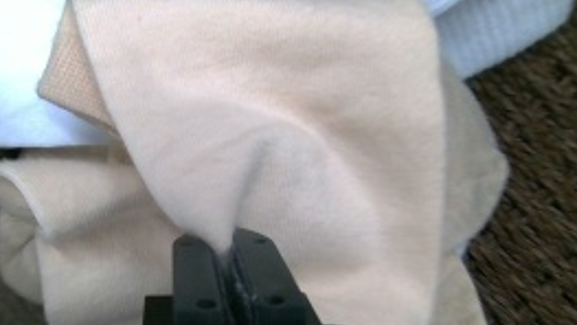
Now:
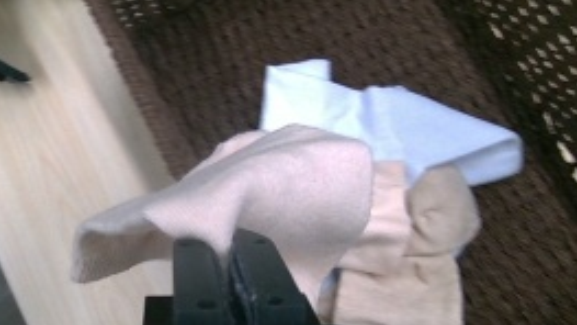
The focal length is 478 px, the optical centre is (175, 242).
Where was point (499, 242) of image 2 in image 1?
[542, 187]
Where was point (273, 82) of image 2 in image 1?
out of view
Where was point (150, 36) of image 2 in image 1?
out of view
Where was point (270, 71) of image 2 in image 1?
out of view
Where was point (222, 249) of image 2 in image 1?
moved
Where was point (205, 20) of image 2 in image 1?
out of view
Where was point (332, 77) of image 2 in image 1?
out of view
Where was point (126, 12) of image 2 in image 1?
out of view
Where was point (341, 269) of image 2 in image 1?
out of view
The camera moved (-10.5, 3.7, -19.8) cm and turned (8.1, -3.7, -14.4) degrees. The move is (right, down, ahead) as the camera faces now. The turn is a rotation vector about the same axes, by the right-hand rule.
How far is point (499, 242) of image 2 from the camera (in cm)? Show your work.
Match in image 1: (542, 187)
Lens distortion: small
Without the rotation = (542, 187) rotated by (-8.1, 3.7, 14.4) degrees = (590, 356)
Parallax in y = 356 - 242 = 114 px
Pixels from centre = 356 - 242 = 114 px
Depth = (focal length × move down - pixels from centre × move ahead) / parallax = (478 × 3.7 - 114 × (-19.8)) / 114 = (1768.6 - (-2257.2)) / 114 = 4025.8 / 114 = 35.3 cm
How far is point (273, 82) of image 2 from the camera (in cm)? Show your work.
Match in image 1: out of view, so can't triangulate
Depth ≈ 36.6 cm
